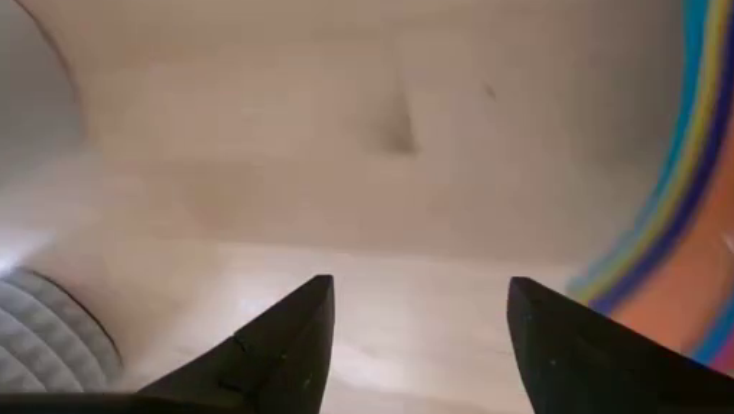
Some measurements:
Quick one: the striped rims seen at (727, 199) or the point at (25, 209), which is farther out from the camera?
the point at (25, 209)
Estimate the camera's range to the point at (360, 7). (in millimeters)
about 156 mm
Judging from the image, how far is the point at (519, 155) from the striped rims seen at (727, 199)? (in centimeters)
about 6.3 cm
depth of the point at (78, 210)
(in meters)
about 0.291 m
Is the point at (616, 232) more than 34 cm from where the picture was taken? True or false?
false
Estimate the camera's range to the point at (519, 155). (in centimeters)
about 15.9 cm
